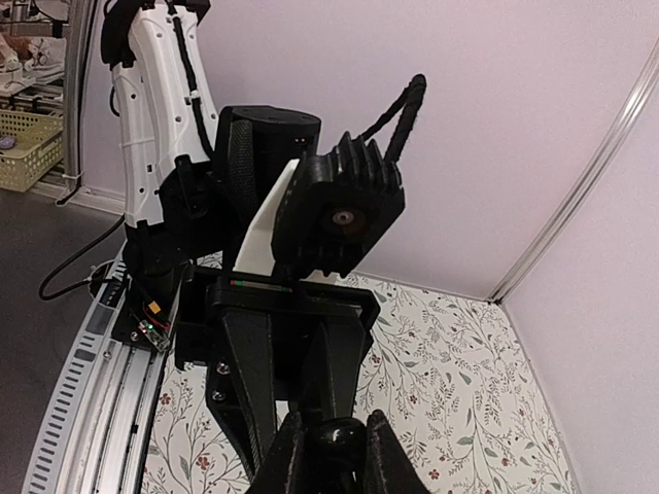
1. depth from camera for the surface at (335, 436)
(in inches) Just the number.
3.1
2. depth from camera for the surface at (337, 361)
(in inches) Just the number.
5.5
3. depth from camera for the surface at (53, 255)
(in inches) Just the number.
17.6
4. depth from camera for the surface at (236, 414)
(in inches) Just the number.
5.6
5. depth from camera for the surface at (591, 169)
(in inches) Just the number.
24.2
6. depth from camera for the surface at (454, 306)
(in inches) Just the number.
28.8
